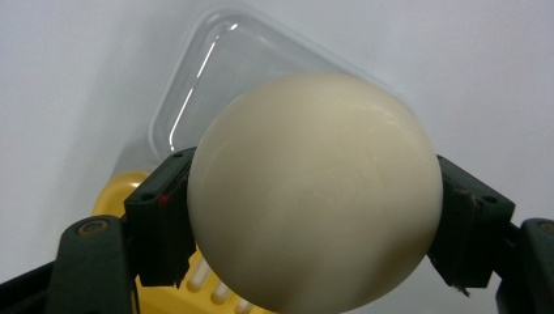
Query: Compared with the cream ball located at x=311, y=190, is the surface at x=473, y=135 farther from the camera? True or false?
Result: True.
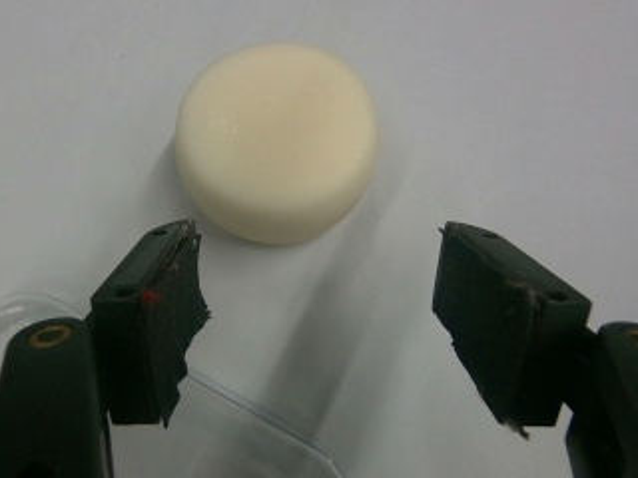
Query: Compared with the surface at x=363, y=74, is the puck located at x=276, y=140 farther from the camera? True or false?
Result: False.
